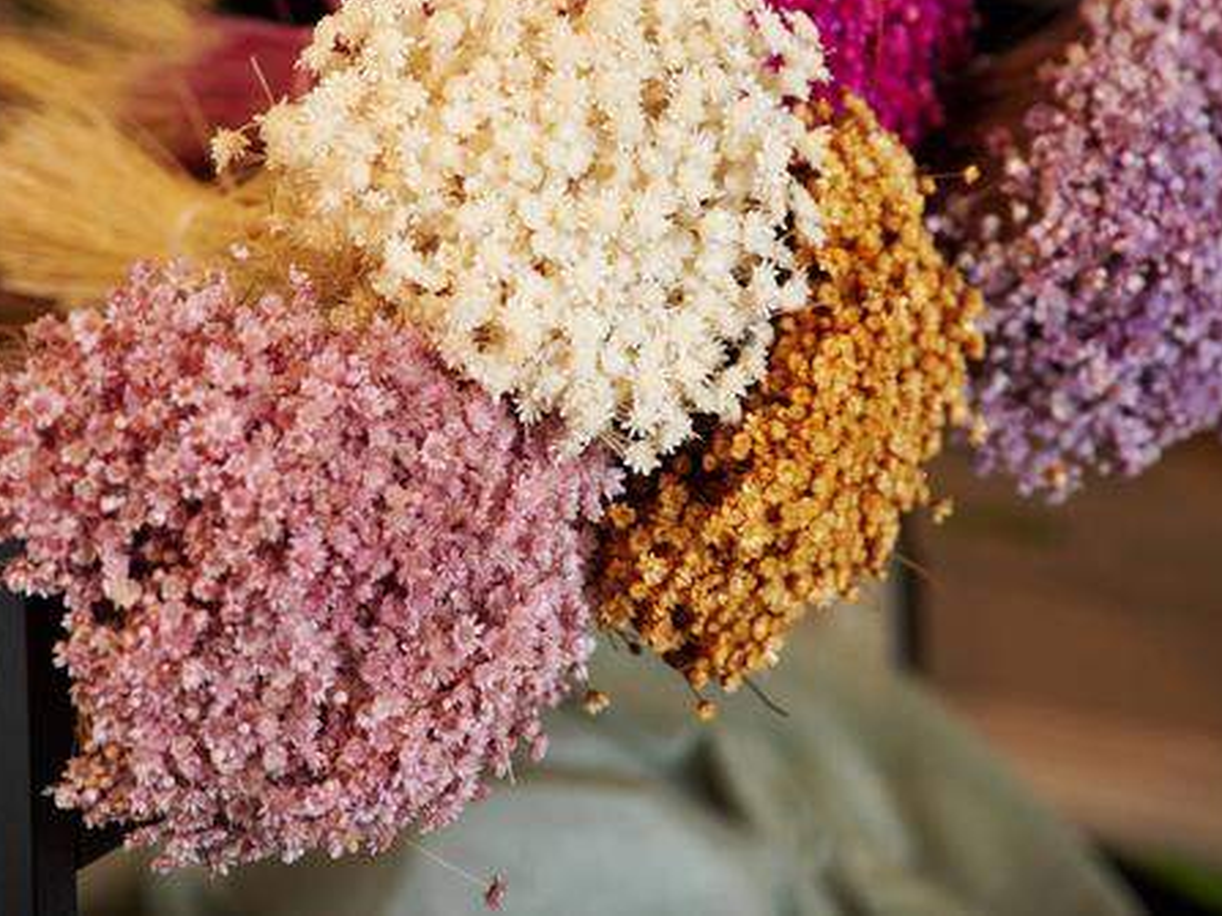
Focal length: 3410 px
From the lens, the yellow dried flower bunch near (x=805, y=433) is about 73.1 cm away.
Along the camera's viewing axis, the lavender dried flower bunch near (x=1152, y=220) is 81.0 cm out.
